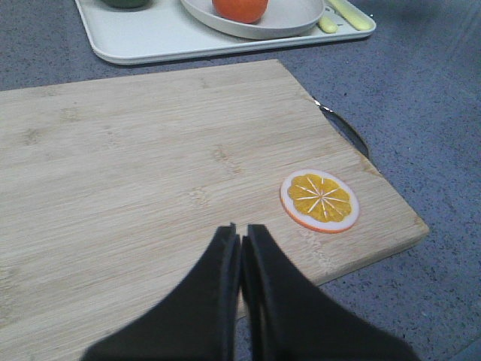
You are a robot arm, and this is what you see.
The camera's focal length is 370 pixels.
Question: To grab the orange at x=316, y=198, should the gripper move toward the left or right side of the image?
Answer: Right.

Question: Suppose a fan blew on the orange at x=316, y=198 from the side that faces the centre of the picture. Which way would it get pushed, right or left?
Answer: Right.

Question: To set a sponge in the opposite half of the image from the part of the tray at x=159, y=31, should the robot put it in the right or left half?
Answer: Right.

